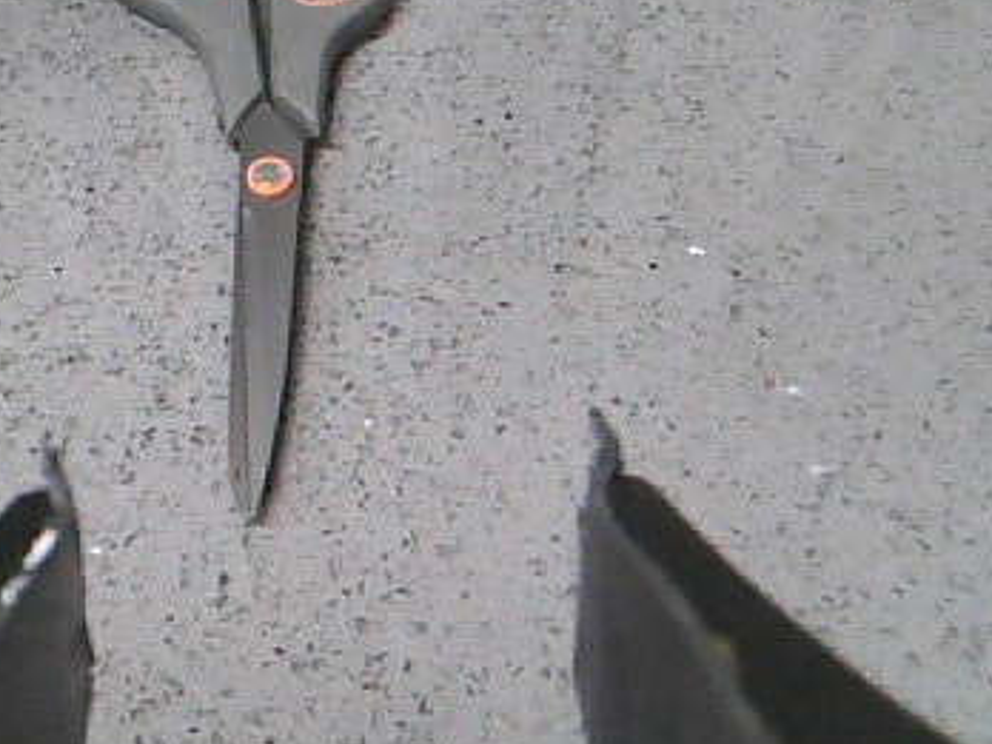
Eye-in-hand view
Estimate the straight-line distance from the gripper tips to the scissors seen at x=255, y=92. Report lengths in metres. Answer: 0.220m
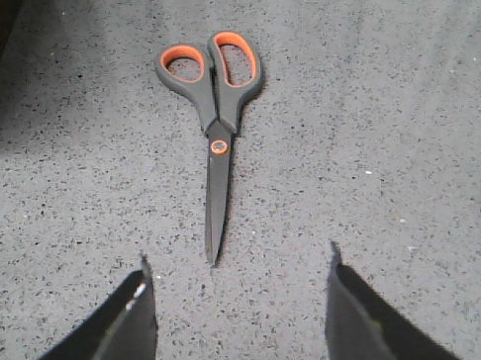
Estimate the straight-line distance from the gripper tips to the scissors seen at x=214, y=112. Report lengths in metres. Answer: 0.223m
